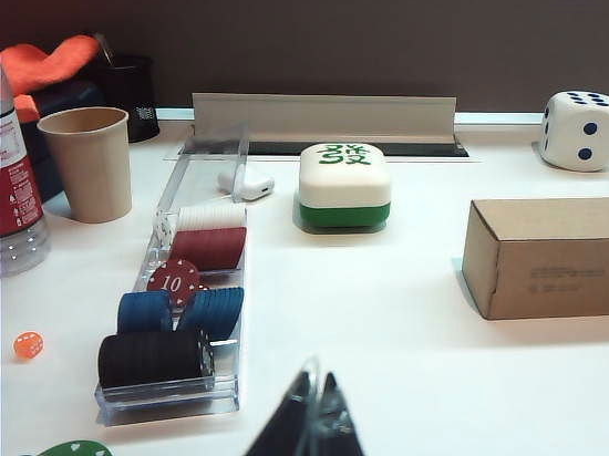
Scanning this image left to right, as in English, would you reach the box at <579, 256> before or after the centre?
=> after
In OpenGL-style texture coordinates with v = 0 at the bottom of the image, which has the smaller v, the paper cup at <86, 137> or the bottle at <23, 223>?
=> the bottle
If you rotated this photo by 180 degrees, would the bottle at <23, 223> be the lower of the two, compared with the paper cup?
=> no
